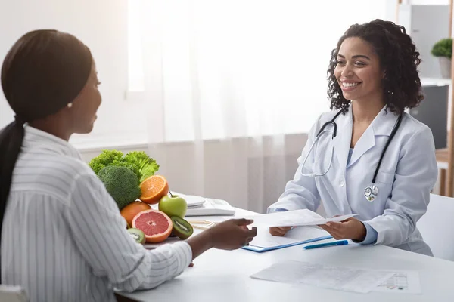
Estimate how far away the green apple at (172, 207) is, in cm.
294.9
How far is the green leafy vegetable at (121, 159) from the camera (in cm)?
314.0
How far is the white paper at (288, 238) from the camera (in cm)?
296.0
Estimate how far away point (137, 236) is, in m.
2.805
